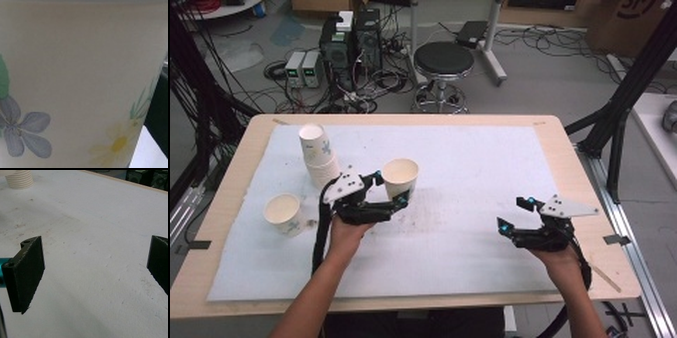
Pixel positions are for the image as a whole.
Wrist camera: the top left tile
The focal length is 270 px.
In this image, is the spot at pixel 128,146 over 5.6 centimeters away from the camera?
yes
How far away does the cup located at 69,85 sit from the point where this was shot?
approximately 6.9 centimeters
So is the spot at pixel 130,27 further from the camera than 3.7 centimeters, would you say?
yes
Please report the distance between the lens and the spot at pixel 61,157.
approximately 8.0 centimeters
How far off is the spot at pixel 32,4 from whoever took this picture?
approximately 5.9 centimeters
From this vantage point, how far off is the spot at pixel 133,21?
approximately 6.5 centimeters
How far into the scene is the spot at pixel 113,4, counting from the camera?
approximately 6.1 centimeters
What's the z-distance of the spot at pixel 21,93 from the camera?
approximately 7.1 centimeters
